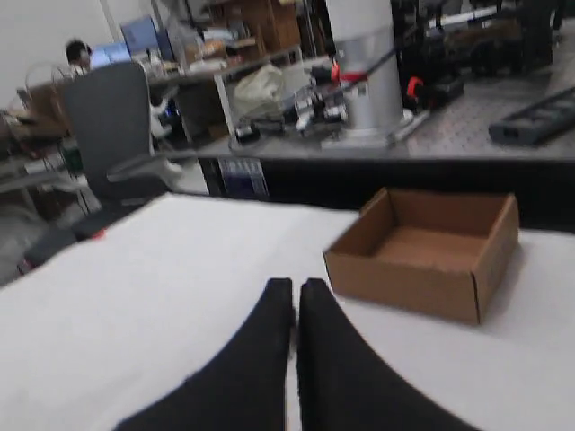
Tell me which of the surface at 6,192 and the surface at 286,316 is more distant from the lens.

the surface at 6,192

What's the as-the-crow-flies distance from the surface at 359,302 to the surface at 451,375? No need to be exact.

about 122 mm

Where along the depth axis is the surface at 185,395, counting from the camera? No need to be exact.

about 67 mm

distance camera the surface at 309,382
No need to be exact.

about 81 mm

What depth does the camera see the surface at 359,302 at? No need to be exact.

about 462 mm

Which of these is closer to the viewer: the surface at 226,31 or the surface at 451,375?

the surface at 451,375

